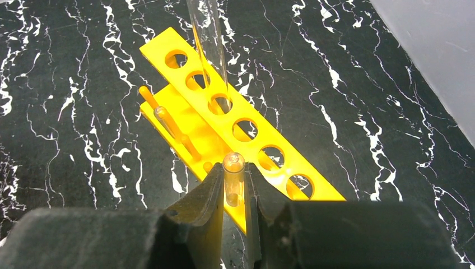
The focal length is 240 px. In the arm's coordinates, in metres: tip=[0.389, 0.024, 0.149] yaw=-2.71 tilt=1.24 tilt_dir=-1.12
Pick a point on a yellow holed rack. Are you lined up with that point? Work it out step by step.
Yellow holed rack: at (200, 131)
Spot straight below the gripper: (225, 165)
Gap right in the picture ≈ -0.041 m
Gap up in the picture ≈ 0.074 m
Picture right, in the arm's axes = (cos(yaw), sin(yaw)) = (cos(-2.71), sin(-2.71)) = (-0.908, -0.418)
Picture up, in the arm's axes = (-sin(yaw), cos(yaw)) = (0.418, -0.908)
Move = gap right * picture right + gap up * picture up = -0.041 * (-0.908, -0.418) + 0.074 * (0.418, -0.908) = (0.068, -0.050) m
New position = tip + move = (0.389, 0.024) + (0.068, -0.050) = (0.457, -0.026) m
Distance to move = sqrt(0.068^2 + (-0.050)^2) = 0.084 m
Lined up (within 0.02 m)? 0.084 >= 0.02, so no
